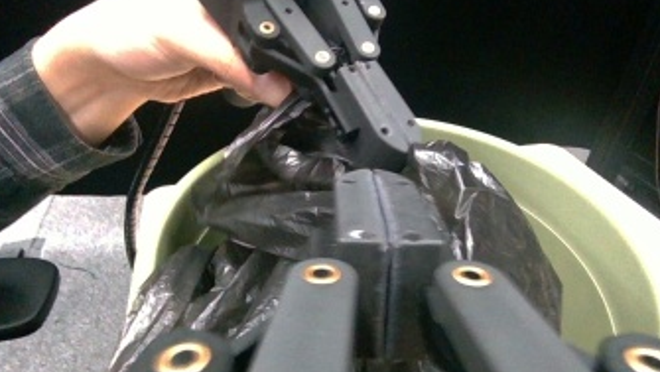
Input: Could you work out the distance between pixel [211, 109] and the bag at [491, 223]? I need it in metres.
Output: I'd say 1.125 meters.
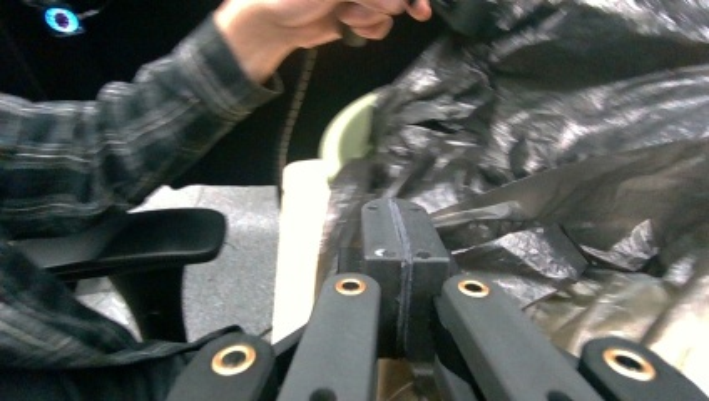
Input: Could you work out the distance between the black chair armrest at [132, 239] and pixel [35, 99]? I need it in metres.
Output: I'd say 0.866 meters.
